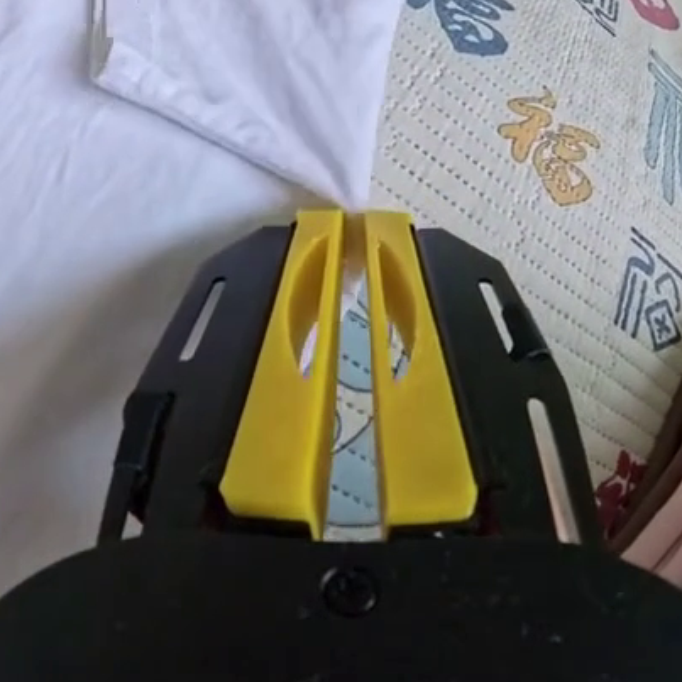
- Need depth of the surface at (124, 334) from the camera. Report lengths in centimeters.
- Around 16.0 cm.
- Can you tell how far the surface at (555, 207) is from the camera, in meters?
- Around 0.244 m.
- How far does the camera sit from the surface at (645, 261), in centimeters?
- Around 26.2 cm.
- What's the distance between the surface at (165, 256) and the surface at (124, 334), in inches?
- Around 1.3 in.
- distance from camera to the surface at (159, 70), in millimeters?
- Around 169 mm.
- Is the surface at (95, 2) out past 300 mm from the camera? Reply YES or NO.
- NO.
